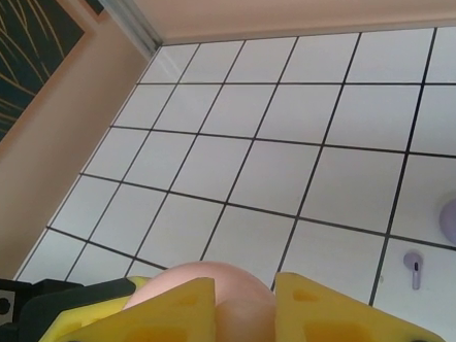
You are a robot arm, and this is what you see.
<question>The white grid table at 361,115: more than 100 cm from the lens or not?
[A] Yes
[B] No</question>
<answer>[B]</answer>
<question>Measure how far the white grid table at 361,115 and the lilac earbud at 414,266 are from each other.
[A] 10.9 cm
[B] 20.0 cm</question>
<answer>[B]</answer>
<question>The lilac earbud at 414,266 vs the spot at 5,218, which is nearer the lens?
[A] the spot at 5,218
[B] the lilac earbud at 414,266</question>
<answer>[B]</answer>
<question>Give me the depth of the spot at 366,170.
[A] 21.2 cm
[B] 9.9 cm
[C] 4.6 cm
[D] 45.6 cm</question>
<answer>[D]</answer>
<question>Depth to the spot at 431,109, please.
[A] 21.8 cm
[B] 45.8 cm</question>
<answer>[B]</answer>
